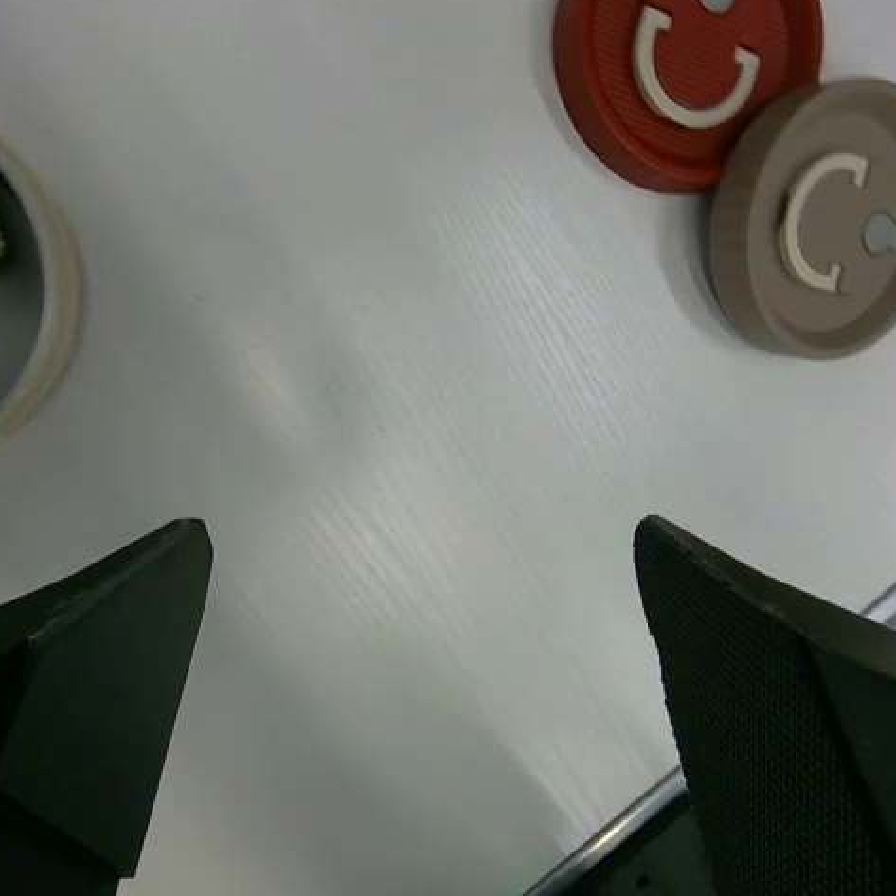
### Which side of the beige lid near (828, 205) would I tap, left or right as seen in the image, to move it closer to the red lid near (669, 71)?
right

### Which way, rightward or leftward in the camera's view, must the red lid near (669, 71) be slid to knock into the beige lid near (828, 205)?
rightward

